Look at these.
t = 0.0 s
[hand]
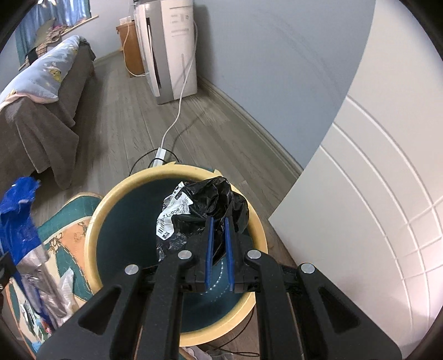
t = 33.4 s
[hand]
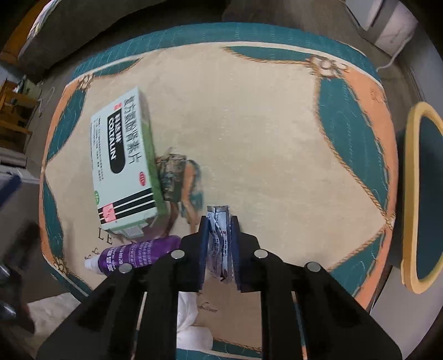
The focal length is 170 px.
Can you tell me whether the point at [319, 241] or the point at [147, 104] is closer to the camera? the point at [319, 241]
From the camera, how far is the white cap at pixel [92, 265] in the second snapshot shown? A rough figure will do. 12 centimeters
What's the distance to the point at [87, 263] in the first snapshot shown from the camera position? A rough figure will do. 16 centimeters
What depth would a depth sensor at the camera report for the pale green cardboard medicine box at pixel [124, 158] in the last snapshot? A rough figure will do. 13 centimeters
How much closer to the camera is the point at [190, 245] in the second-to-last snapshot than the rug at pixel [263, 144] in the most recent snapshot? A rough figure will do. 4 centimeters
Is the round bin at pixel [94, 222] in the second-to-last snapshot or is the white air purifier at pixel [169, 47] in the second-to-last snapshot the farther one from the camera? the white air purifier
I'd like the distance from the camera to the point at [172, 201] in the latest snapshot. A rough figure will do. 14 centimeters
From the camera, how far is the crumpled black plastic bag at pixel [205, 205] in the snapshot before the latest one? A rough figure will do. 13 centimeters
